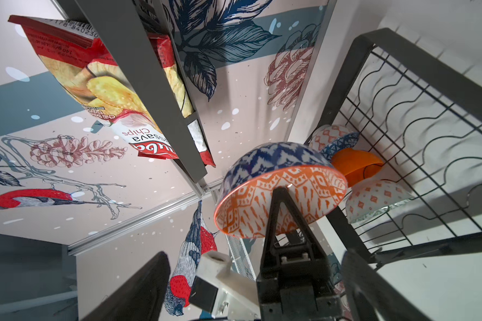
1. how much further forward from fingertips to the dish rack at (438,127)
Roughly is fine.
193 millimeters
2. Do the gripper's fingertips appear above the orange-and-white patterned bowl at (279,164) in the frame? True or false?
false
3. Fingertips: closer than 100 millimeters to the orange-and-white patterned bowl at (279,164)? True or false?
true
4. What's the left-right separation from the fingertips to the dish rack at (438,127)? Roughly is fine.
272 millimeters right
